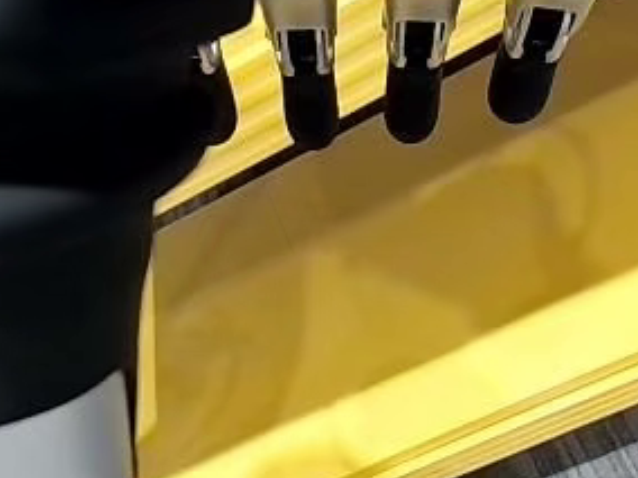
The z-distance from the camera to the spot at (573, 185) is 21.8 inches.
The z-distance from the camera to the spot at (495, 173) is 23.8 inches.
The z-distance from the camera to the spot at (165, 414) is 26.2 inches.
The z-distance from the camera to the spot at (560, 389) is 18.6 inches.
